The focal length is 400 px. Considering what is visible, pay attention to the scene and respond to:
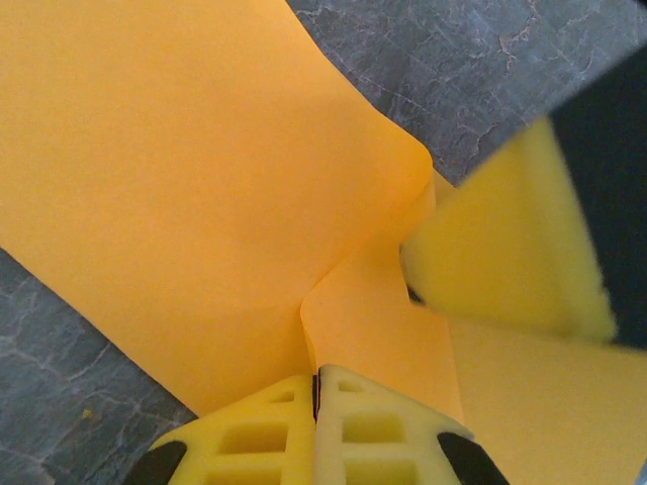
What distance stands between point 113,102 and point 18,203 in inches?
1.21

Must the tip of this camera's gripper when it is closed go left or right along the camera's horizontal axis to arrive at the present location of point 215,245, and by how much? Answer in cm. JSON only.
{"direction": "left", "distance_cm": 2.6}

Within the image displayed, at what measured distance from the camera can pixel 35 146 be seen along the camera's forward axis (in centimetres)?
8.5

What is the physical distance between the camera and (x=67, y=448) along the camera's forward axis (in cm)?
7.6

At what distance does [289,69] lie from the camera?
11.3cm

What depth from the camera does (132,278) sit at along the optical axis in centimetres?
8.6

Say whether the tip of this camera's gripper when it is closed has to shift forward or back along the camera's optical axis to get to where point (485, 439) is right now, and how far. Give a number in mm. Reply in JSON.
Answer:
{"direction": "forward", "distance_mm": 17}

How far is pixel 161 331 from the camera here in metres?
0.086

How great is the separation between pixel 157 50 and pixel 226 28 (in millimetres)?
21

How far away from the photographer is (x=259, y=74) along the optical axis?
4.30 inches

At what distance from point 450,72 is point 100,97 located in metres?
0.110

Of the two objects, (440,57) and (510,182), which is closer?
(510,182)

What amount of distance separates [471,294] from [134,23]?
0.335 feet

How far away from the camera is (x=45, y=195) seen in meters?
0.083

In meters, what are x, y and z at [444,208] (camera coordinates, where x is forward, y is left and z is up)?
(0.076, -0.024, 0.007)

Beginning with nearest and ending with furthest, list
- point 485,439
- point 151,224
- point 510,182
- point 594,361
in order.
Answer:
point 510,182, point 151,224, point 485,439, point 594,361

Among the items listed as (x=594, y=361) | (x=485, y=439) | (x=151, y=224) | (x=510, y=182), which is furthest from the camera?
(x=594, y=361)

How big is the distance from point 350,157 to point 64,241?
0.074 metres

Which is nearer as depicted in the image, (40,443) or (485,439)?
(40,443)

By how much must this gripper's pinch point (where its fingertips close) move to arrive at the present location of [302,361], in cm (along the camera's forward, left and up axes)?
(0.3, 0.5, 0.6)

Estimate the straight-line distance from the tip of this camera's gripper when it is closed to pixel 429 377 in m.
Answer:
0.032

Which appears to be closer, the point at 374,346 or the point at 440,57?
the point at 374,346

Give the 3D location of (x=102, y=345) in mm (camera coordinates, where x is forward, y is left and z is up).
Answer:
(82, 45, -21)

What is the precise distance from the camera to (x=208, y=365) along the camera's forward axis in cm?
8.8

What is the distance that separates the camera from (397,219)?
0.115 metres

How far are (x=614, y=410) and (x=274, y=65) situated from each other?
0.155 m

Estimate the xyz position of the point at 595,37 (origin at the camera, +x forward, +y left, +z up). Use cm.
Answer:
(17.7, -12.4, 9.2)
